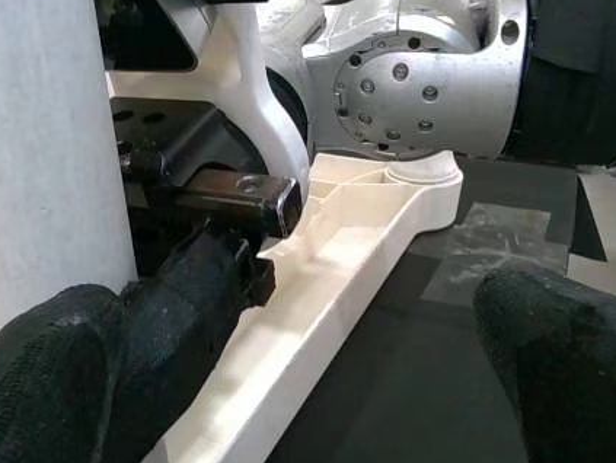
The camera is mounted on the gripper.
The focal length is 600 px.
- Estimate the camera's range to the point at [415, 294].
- Close to 38.7 centimetres.
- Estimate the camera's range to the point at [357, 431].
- Close to 28.0 centimetres.
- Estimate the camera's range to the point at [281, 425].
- Close to 26.9 centimetres.
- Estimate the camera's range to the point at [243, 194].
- Close to 13.4 centimetres.
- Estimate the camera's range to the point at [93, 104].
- Close to 10.2 centimetres.
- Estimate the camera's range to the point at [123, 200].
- Close to 11.5 centimetres.
